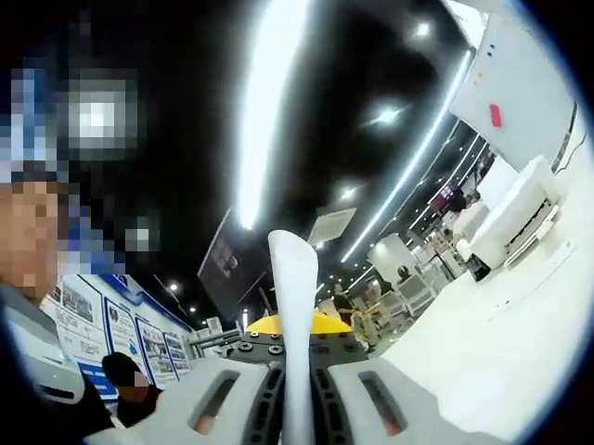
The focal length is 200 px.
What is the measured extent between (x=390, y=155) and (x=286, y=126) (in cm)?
197.6

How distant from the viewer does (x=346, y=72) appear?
1.73 meters

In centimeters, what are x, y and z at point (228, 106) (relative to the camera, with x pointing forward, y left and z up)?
(154.6, 66.4, 114.8)

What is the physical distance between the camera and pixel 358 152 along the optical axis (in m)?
2.69

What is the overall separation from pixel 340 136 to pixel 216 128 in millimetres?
1572

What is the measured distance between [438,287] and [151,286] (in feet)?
16.69

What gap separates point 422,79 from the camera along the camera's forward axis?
1.99 metres

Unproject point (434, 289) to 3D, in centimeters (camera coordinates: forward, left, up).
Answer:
(236.9, -212.3, -100.2)

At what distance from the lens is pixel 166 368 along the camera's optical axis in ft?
5.96

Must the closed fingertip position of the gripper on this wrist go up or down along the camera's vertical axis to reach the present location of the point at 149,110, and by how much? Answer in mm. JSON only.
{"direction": "up", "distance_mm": 1119}

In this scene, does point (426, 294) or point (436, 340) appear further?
point (426, 294)

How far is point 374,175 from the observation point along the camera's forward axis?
3.19 meters

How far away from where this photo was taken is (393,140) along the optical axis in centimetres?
276.5

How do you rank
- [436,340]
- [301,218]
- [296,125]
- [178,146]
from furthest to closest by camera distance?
[301,218] → [296,125] → [178,146] → [436,340]

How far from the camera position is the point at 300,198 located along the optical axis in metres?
2.91

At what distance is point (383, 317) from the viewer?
129.14 inches

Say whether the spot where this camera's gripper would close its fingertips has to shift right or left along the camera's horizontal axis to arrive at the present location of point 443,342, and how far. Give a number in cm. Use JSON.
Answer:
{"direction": "right", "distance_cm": 35.0}

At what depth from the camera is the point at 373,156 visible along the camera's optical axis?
286.0cm

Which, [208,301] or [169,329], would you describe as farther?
[208,301]

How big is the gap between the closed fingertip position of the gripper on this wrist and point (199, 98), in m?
1.97

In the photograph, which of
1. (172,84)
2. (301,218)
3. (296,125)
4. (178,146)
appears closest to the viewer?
(172,84)

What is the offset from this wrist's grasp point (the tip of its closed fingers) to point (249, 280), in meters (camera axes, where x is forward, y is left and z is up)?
(0.687, 0.224, -0.187)

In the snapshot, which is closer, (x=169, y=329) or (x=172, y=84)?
(x=172, y=84)

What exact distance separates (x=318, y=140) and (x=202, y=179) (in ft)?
4.91

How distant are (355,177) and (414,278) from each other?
72.51 inches

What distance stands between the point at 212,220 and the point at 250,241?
1.93 meters

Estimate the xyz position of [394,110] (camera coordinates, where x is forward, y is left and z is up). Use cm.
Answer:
(234.1, -147.9, 174.8)
